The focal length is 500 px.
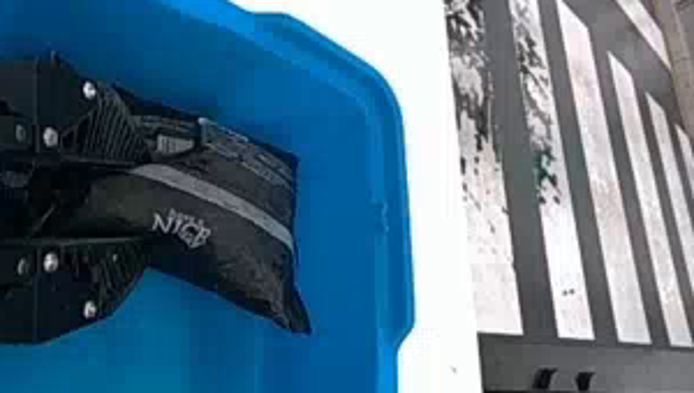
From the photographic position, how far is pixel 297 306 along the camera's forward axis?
21.7 centimetres

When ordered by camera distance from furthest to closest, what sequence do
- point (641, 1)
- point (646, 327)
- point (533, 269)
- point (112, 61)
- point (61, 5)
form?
point (641, 1), point (646, 327), point (533, 269), point (112, 61), point (61, 5)

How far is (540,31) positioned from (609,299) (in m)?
1.59

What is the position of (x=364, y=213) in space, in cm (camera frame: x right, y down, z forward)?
(0.7, 0.8, 22.6)

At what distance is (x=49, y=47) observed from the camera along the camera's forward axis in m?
0.18

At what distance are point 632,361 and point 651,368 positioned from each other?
0.936 feet

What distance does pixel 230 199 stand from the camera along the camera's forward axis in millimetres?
197

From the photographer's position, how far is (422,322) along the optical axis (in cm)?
33.9

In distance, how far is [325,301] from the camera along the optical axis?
8.76 inches

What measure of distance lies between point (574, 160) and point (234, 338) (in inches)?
119.79

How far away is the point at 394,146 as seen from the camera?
0.23m

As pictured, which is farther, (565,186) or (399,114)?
(565,186)

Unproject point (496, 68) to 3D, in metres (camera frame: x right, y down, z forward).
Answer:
(0.713, -0.619, 2.477)

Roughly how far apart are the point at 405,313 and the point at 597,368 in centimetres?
268.8

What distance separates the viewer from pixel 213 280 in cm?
19.1

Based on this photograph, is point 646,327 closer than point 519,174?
No

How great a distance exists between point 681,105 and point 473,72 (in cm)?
463.7

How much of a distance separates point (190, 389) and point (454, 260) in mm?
231

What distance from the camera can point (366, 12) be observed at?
1.251ft

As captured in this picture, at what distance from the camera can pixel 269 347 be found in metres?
0.23

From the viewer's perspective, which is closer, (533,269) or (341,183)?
(341,183)

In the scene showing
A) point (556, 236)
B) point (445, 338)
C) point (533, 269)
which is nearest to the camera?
point (445, 338)

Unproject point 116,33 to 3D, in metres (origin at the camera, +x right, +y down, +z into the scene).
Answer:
(-0.086, -0.061, 0.180)
